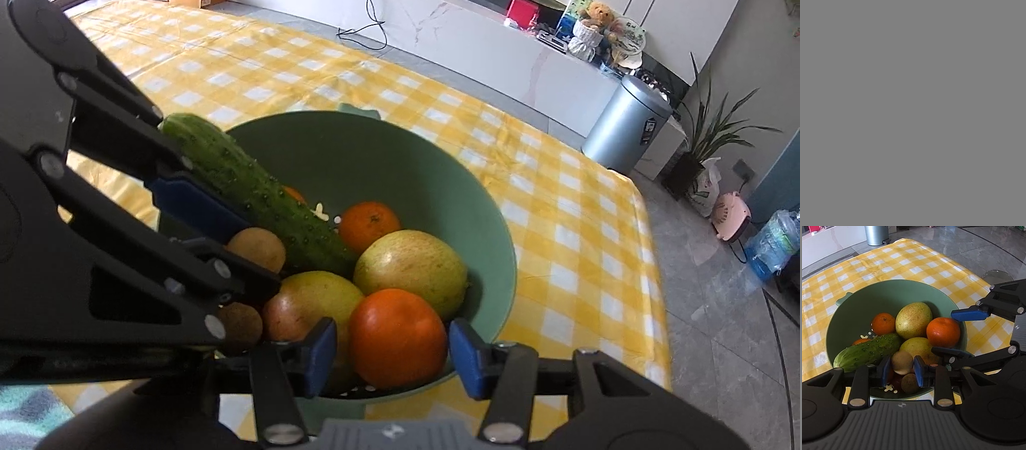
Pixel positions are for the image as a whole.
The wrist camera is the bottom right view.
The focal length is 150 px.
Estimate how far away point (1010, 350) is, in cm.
9.2
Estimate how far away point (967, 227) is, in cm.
188.2
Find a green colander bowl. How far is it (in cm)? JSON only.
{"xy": [853, 310], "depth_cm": 24.5}
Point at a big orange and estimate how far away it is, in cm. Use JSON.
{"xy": [943, 332], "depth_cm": 18.4}
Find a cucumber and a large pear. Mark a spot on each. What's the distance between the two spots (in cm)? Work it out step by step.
Cucumber: pixel (869, 352), depth ≈ 15.2 cm
Large pear: pixel (914, 320), depth ≈ 22.9 cm
Gap across the image ≈ 6.4 cm
Depth gap = 22.9 - 15.2 = 7.7 cm
Total distance = √(gap across the image² + depth gap²) = √(6.4² + 7.7²) = 10.0 cm
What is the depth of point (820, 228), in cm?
119.6
